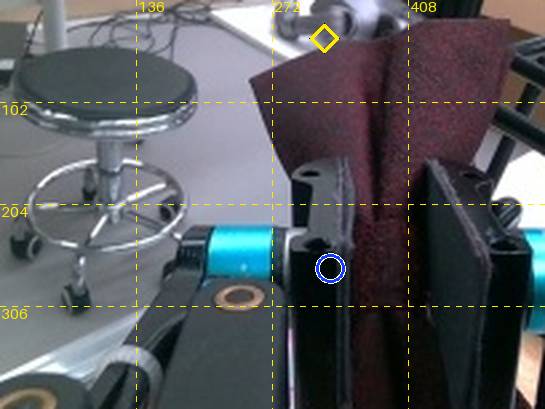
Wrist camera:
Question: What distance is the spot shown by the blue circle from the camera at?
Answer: I'd estimate 79 millimetres.

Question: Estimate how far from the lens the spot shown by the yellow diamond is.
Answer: 2378 millimetres, roughly.

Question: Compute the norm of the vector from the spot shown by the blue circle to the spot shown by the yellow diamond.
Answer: About 2413 millimetres.

